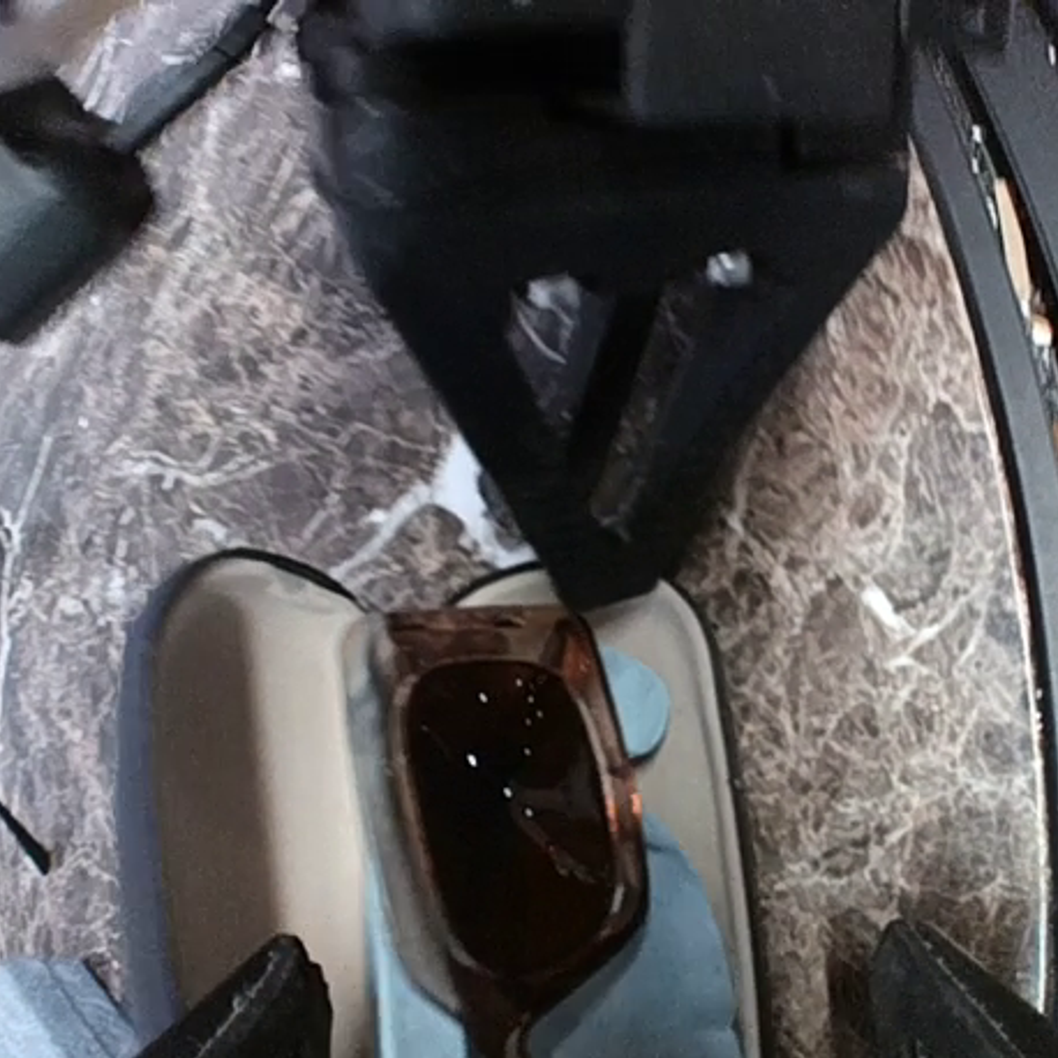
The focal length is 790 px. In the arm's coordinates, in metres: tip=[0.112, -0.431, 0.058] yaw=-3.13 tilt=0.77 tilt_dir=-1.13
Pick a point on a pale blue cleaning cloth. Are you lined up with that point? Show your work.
Pale blue cleaning cloth: pixel (654, 1022)
Going straight down, the gripper lands at: (671, 933)
Error right in the picture ≈ -0.002 m
Error up in the picture ≈ -0.014 m
Picture right, in the arm's axes = (cos(yaw), sin(yaw)) = (cos(-3.13), sin(-3.13)) = (-1.000, -0.012)
Picture up, in the arm's axes = (-sin(yaw), cos(yaw)) = (0.012, -1.000)
Move = error right * picture right + error up * picture up = -0.002 * (-1.000, -0.012) + (-0.014) * (0.012, -1.000) = (0.002, 0.014) m
Goal = tip + move = (0.112, -0.431) + (0.002, 0.014) = (0.114, -0.417) m
Length of the move = sqrt(0.002^2 + 0.014^2) = 0.014 m
Lined up (within 0.02 m)? 0.014 < 0.02, so yes
